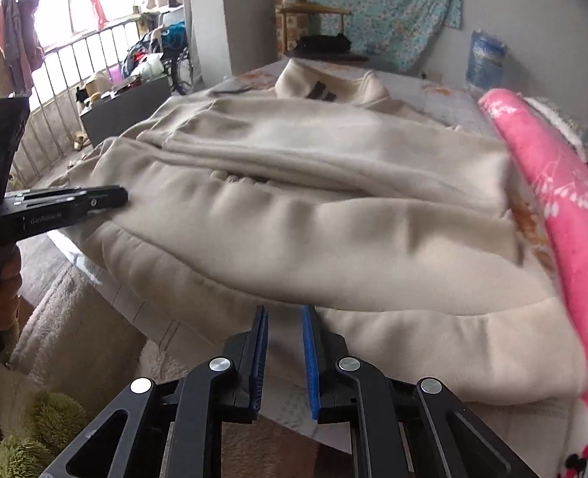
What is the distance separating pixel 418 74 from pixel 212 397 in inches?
81.85

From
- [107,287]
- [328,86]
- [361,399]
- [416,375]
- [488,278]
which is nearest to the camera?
[361,399]

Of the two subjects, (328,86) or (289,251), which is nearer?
(289,251)

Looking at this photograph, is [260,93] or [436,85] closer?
[260,93]

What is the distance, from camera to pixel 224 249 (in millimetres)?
146

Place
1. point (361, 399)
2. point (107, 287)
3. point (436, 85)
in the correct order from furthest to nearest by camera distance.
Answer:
point (436, 85) > point (107, 287) > point (361, 399)

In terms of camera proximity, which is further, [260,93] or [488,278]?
[260,93]

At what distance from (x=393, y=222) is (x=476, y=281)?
0.060 m

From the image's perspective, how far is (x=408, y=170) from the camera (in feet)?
0.568

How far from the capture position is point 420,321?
0.106 meters

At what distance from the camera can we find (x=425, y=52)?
52.11 inches

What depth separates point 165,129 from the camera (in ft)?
0.911

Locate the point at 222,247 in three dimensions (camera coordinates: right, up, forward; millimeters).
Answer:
(-41, -5, 147)

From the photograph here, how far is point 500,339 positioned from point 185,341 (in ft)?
0.545

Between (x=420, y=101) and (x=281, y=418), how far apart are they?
1.686ft

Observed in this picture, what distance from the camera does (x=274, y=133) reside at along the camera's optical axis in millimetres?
250

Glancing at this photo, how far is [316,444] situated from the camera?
0.338 feet

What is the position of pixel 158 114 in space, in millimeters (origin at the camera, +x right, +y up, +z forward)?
(-205, 193, 331)

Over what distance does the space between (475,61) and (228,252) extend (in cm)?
187.5

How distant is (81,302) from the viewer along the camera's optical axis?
152 millimetres

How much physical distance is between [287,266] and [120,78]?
73.87 inches

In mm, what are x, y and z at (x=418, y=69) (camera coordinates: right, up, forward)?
(889, 1219, 1432)

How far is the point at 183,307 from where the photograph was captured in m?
0.125
